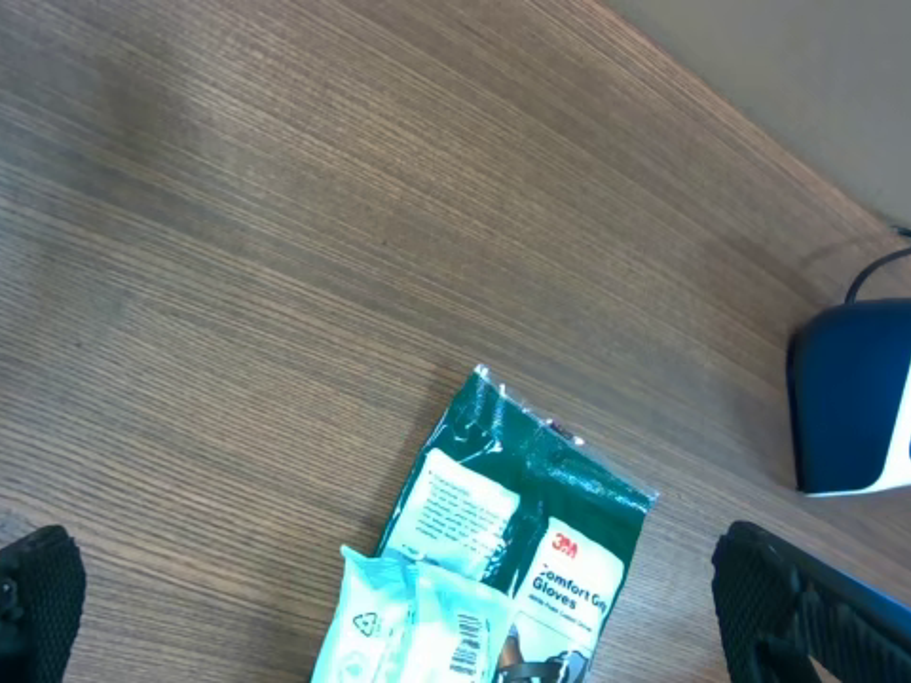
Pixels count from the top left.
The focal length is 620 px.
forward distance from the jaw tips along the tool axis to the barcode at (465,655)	4 in
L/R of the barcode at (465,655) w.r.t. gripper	right
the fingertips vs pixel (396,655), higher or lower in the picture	higher
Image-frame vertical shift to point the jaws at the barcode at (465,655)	down
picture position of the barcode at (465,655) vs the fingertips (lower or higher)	lower
